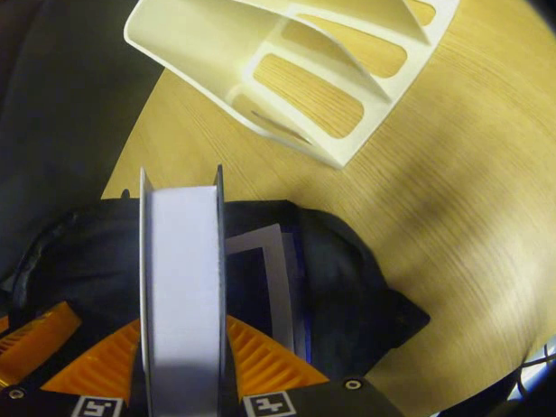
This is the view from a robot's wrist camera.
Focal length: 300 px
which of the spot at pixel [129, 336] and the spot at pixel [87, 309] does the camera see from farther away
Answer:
The spot at pixel [87, 309].
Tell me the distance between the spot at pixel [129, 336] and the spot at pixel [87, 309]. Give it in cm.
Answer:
Roughly 6.9 cm.
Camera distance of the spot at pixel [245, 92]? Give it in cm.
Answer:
I'd estimate 35.2 cm.
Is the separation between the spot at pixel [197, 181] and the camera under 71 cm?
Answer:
Yep.
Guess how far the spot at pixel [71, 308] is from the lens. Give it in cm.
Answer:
About 14.2 cm.
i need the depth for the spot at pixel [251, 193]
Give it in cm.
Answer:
34.9 cm.
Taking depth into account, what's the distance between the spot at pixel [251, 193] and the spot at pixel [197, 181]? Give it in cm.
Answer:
I'd say 11.9 cm.
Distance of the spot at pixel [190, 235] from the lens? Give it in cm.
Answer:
Roughly 11.8 cm from the viewpoint.
